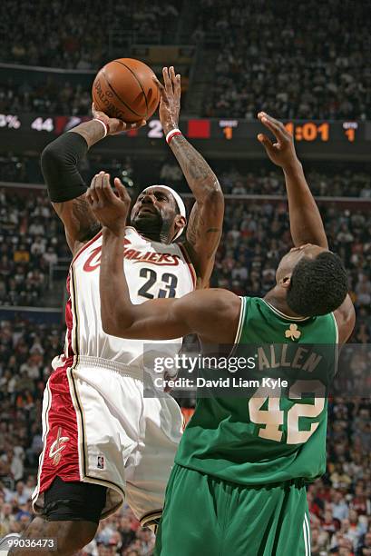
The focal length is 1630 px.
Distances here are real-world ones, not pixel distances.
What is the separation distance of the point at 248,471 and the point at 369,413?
22.1 metres

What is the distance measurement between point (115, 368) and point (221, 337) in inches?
86.1

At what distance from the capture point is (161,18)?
45625mm

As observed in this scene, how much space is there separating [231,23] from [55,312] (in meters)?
14.5

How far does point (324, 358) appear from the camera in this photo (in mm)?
5848

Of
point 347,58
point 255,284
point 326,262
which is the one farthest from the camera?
point 347,58

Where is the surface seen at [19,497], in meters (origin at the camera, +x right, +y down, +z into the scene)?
(-2.17, 2.86, 21.25)

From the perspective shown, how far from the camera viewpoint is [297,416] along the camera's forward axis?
18.6 ft

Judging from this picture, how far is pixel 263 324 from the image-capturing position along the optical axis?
559 cm

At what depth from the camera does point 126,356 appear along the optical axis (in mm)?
7684

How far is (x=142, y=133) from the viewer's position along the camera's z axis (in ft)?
125

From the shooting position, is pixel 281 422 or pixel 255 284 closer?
pixel 281 422

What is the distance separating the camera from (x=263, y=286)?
33.7 m

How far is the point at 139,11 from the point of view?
4575 centimetres

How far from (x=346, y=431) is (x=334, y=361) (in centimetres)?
2088

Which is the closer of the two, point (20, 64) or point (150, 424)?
point (150, 424)

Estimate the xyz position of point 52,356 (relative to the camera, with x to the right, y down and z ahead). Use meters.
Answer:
(-2.53, 1.49, 30.86)

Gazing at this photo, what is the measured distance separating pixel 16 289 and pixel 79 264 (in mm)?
26497

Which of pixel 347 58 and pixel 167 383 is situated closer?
pixel 167 383

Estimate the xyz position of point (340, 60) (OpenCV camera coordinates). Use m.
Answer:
(4.07, -5.69, 42.62)

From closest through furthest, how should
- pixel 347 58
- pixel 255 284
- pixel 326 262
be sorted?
1. pixel 326 262
2. pixel 255 284
3. pixel 347 58

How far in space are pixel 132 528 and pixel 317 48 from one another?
87.1ft

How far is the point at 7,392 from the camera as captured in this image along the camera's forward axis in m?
28.8
